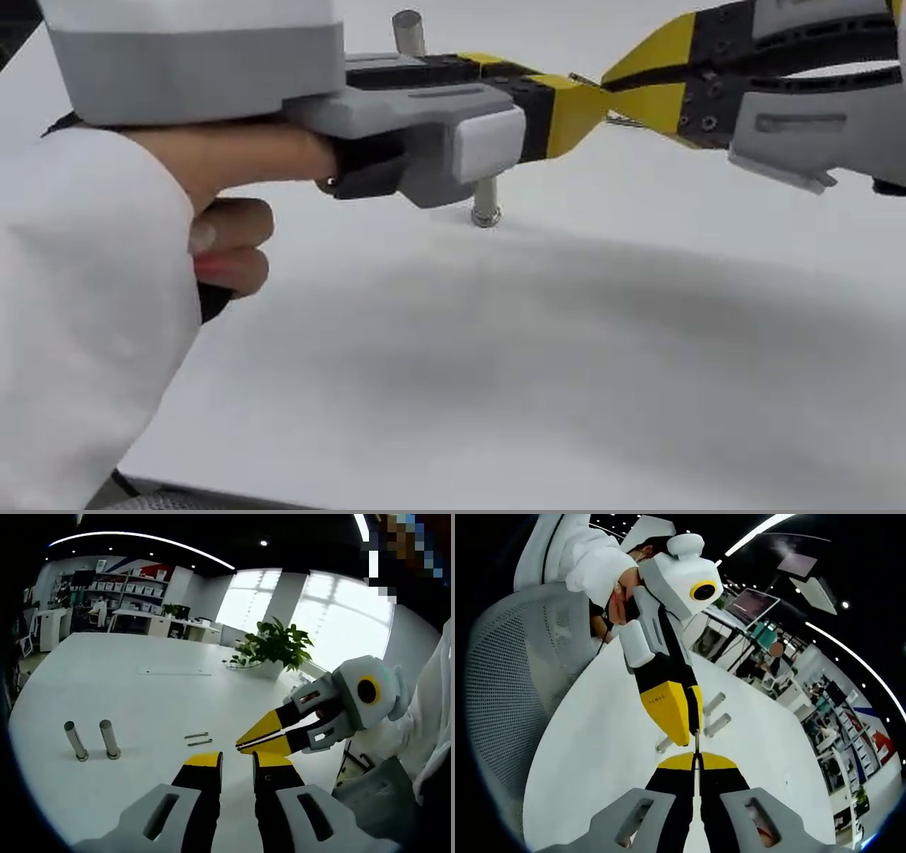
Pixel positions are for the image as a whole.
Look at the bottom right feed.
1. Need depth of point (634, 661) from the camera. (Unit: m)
0.097
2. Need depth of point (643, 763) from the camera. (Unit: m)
0.193
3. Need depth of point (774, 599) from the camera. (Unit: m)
0.537
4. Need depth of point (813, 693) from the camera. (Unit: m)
3.167
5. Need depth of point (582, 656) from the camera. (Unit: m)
0.243
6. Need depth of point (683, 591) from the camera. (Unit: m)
0.116
